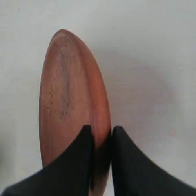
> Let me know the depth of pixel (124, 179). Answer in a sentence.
Its depth is about 7.3 cm.
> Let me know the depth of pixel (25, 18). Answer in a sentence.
Its depth is about 26.4 cm.
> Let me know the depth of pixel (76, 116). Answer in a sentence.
Its depth is about 15.3 cm.
